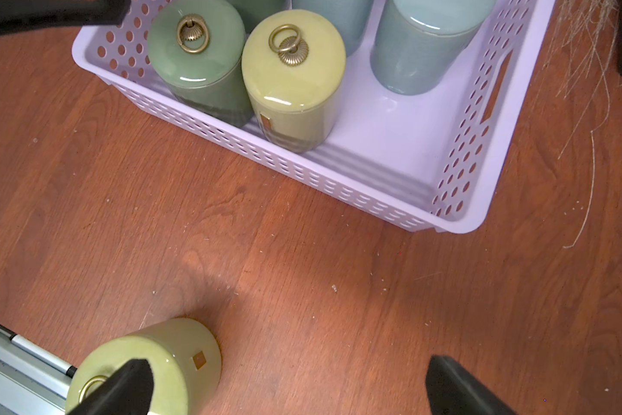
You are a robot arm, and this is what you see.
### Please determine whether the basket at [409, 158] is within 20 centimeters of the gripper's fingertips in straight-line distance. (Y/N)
N

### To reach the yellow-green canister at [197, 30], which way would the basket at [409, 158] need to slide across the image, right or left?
left

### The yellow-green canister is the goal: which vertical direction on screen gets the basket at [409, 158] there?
up

